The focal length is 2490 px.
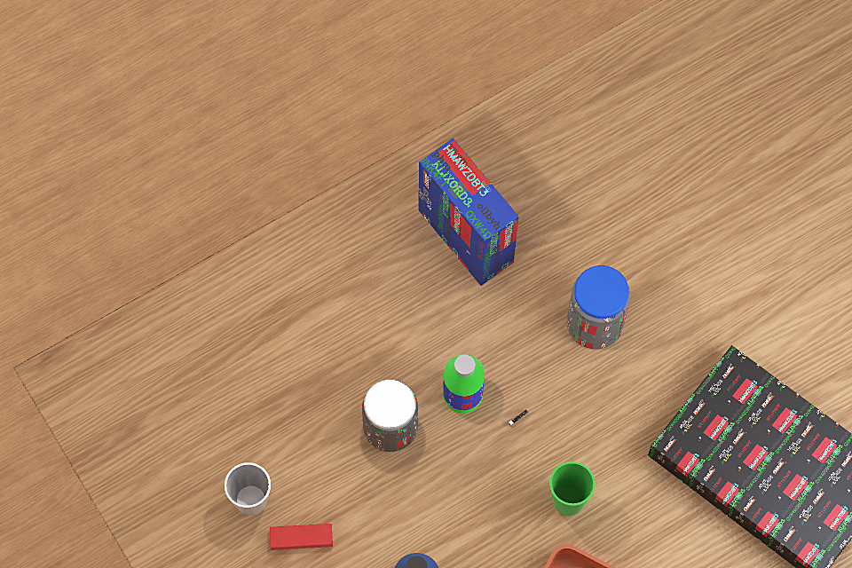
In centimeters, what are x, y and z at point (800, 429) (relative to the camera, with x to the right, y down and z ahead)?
(55.4, 21.6, 369.0)

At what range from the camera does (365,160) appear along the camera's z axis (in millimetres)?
4843

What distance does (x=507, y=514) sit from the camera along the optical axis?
3.701m

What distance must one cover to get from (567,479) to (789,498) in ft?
1.070

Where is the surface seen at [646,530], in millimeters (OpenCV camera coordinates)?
(327, 365, 3694)

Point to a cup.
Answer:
(571, 487)

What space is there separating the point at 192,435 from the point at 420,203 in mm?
498

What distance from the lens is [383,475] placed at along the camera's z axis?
12.205 feet

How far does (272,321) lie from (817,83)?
0.944 meters

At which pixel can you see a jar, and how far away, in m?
[598,307], 3.653 m

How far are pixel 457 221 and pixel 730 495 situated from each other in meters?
0.571

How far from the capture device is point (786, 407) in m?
3.702

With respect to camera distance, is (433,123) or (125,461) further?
(433,123)

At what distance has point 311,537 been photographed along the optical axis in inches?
144.50

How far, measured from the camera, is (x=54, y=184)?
482.3 centimetres

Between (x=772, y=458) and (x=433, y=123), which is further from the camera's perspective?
(x=433, y=123)

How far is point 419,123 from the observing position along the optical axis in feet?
15.979

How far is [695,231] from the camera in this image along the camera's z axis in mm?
3856
